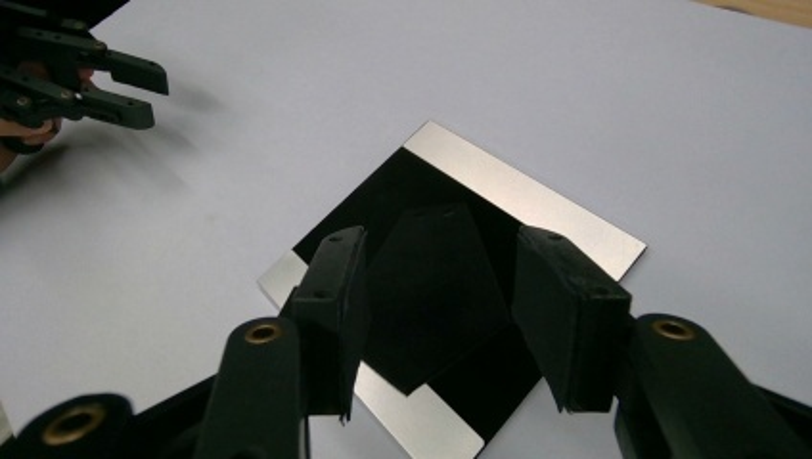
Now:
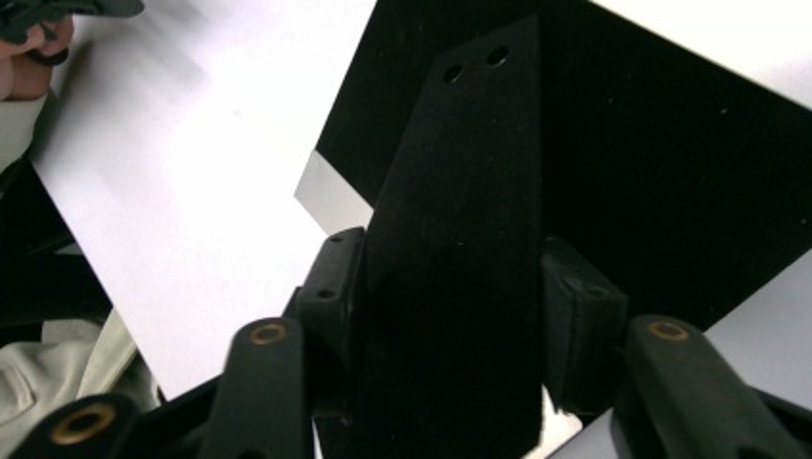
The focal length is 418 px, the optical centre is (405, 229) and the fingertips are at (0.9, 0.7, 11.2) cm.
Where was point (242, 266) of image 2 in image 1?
[185, 343]
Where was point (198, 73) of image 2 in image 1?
[181, 186]
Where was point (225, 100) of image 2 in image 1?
[203, 208]
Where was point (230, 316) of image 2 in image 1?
[162, 389]
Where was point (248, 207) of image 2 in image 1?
[204, 291]
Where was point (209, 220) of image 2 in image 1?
[159, 301]
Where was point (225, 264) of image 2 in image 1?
[166, 341]
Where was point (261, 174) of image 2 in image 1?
[225, 266]
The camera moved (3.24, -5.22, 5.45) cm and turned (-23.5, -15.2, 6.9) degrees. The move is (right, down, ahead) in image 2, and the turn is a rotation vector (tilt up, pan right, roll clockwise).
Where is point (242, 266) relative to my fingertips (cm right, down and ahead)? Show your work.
Same point in image 1: (185, 343)
Lens distortion: small
With the camera's turn undone = (185, 343) rotated by (23.5, 15.2, -6.9) degrees = (321, 182)
Disparity in y = 182 − 266 = -84 px
Pixels from centre = 182 − 229 = -47 px
Depth = (focal length × move down − pixels from centre × move ahead) ÷ disparity = (418 × (-5.22) − (-47) × 5.45) ÷ (-84) = (-2181.96 − (-256.15)) ÷ (-84) = -1925.81 ÷ (-84) = 22.9 cm
Right of the camera = (x − centre x) × depth ÷ focal length = (242 − 405) × 22.9 ÷ 418 = -8.9 cm
Down from the camera = (y − centre y) × depth ÷ focal length = (266 − 229) × 22.9 ÷ 418 = 2.0 cm
From the fingertips = (right, down, depth) − fingertips = (-8.9, 2.0, 22.9) − (0.9, 0.7, 11.2) = (-9.8, 1.3, 11.7) cm
If I closed now, would that point be between the fingertips? no
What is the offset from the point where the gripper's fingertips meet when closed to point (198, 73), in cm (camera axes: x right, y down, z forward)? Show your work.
Same point in image 1: (181, 186)
Lens distortion: small
With the camera's turn undone = (181, 186) rotated by (23.5, 15.2, -6.9) degrees = (278, 32)
Disparity in x = 278 − 198 = 80 px
Pixels from centre = 278 − 405 = -127 px
Depth = (focal length × move right − pixels from centre × move ahead) ÷ disparity = (418 × 3.24 − (-127) × 5.45) ÷ 80 = (1354.32 − (-692.15)) ÷ 80 = 2046.47 ÷ 80 = 25.6 cm
Right of the camera ≈ -12.9 cm
Down from the camera ≈ -9.6 cm
From the fingertips = (right, down, depth) − fingertips = (-12.9, -9.6, 25.6) − (0.9, 0.7, 11.2) = (-13.8, -10.3, 14.4) cm
If I closed now, would that point be between the fingertips? no
